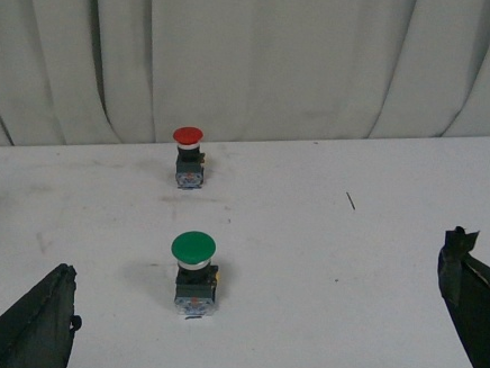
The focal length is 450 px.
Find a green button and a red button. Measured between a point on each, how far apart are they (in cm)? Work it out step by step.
Green button: at (192, 247), depth ≈ 38.5 cm
Red button: at (187, 136), depth ≈ 57.0 cm
Difference in the image plane ≈ 10.7 cm
Depth difference = 57.0 − 38.5 = 18.5 cm
Straight-line distance = √(difference in the image plane² + depth difference²) = √(10.7² + 18.5²) = 21.4 cm
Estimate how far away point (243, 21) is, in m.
0.586
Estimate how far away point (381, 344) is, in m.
0.385
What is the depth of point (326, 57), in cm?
61.9
